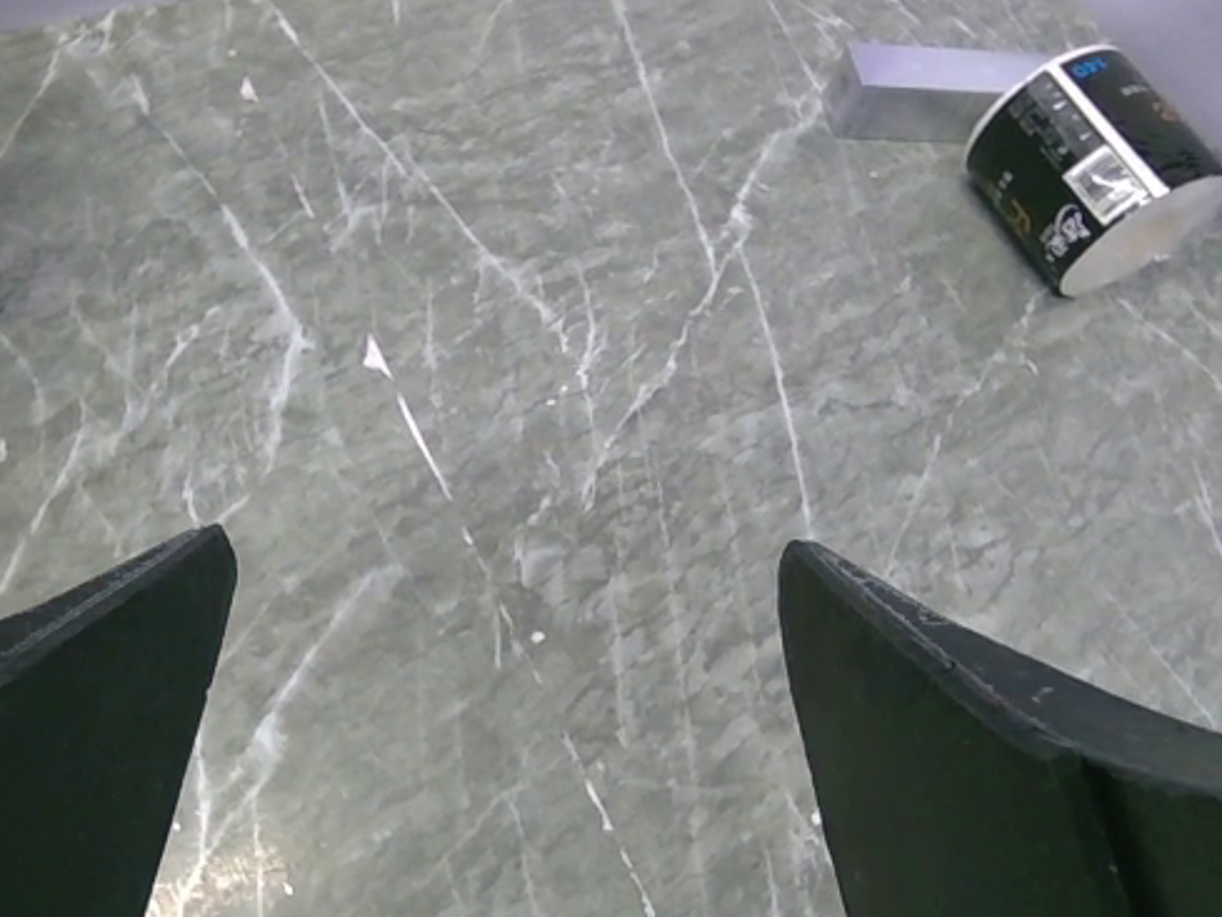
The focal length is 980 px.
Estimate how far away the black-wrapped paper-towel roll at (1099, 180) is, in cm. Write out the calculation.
True size ~ 12.8 cm
Edge pixels: (1021, 85), (1162, 257)
Size in pixels = sqrt((1162 - 1021)**2 + (257 - 85)**2) = 222 px
Distance from the camera = focal length * true size / size in pixels = 980 * 12.8 / 222 = 56.5 cm
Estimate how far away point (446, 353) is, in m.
0.50
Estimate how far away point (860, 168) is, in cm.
60.7
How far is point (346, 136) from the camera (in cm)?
55.8
